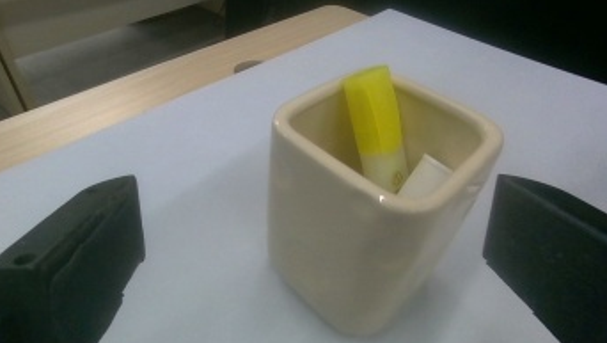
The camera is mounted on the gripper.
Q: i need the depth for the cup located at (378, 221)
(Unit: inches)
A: 5.3
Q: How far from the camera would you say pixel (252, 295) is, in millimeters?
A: 216
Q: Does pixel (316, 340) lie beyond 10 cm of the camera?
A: yes
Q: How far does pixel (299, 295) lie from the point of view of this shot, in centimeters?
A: 22.0
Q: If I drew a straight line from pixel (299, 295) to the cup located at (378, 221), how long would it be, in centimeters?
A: 10.4
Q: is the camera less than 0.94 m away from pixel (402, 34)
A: yes
